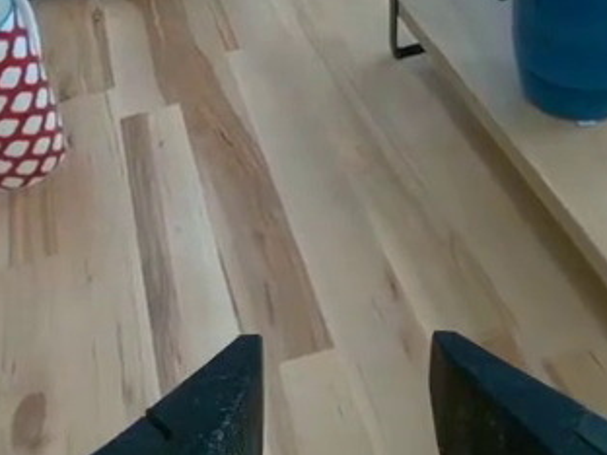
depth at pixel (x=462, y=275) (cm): 33.2
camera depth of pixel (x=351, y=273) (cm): 34.1
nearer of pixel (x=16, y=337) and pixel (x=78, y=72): pixel (x=16, y=337)
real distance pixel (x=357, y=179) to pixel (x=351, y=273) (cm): 7.1
